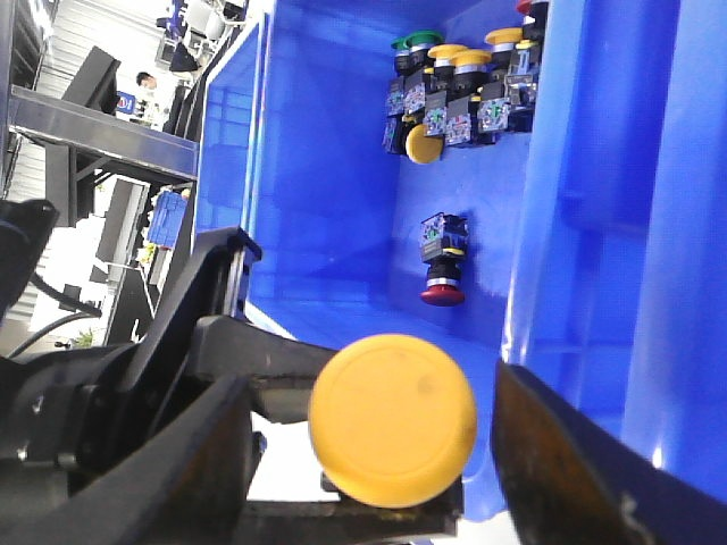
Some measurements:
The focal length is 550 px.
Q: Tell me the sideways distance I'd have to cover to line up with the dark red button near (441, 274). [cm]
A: right: 7.3 centimetres
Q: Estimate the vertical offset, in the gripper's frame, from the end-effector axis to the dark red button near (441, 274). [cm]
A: down: 12.1 centimetres
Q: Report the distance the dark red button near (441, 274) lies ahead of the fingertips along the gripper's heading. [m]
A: about 0.377 metres
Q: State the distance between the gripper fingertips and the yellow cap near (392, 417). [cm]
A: about 1.6 centimetres
